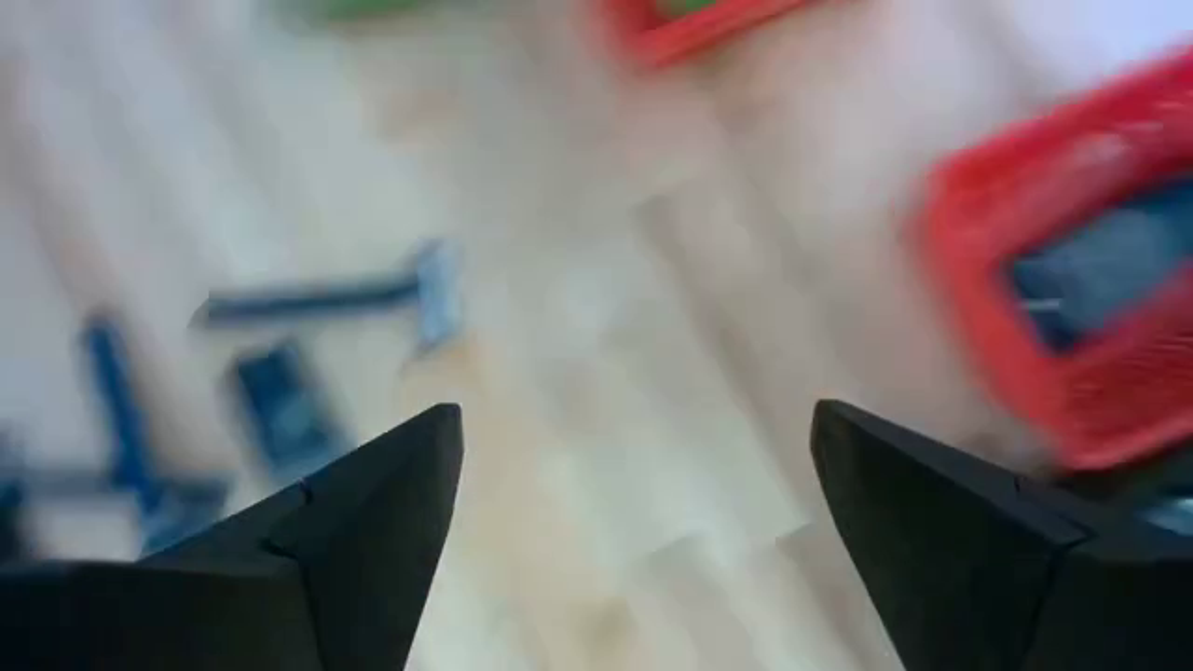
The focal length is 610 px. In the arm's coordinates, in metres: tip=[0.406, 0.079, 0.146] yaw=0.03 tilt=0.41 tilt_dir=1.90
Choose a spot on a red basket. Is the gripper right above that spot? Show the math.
Red basket: pixel (1016, 192)
Spot straight below the gripper: (662, 386)
Error right in the picture ≈ 0.147 m
Error up in the picture ≈ 0.082 m
Picture right, in the arm's axes = (cos(yaw), sin(yaw)) = (cos(0.03), sin(0.03)) = (1.000, 0.030)
Picture up, in the arm's axes = (-sin(yaw), cos(yaw)) = (-0.030, 1.000)
Move = error right · picture right + error up · picture up = 0.147 · (1.000, 0.030) + 0.082 · (-0.030, 1.000) = (0.145, 0.086) m
Goal = tip + move = (0.406, 0.079) + (0.145, 0.086) = (0.551, 0.165) m
Distance to move = √(0.145² + 0.086²) = 0.169 m
Lined up (within 0.02 m)? 0.169 ≥ 0.02, so no
